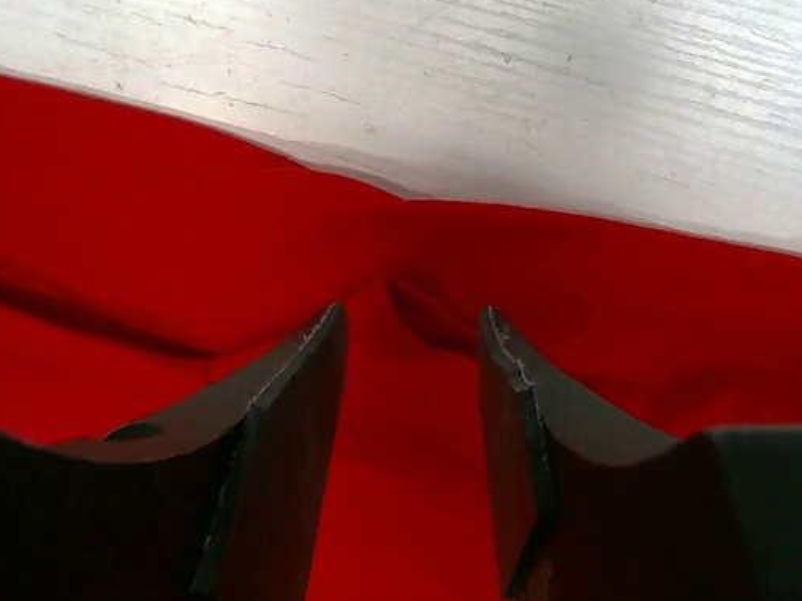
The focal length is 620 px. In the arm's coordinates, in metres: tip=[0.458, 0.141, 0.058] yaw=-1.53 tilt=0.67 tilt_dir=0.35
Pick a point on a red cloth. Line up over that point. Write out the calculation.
Red cloth: at (185, 245)
Where the gripper would land: (445, 276)
Offset right in the image: about -0.085 m
Offset up in the image: about 0.004 m
Image right, in the arm's axes = (cos(yaw), sin(yaw)) = (cos(-1.53), sin(-1.53)) = (0.041, -0.999)
Image up, in the arm's axes = (-sin(yaw), cos(yaw)) = (0.999, 0.041)
Move = offset right * image right + offset up * image up = -0.085 * (0.041, -0.999) + 0.004 * (0.999, 0.041) = (0.001, 0.085) m
Target = tip + move = (0.458, 0.141) + (0.001, 0.085) = (0.459, 0.226) m
Length of the move = sqrt(0.001^2 + 0.085^2) = 0.085 m
Lined up before the move (within 0.02 m)? 0.085 >= 0.02, so no
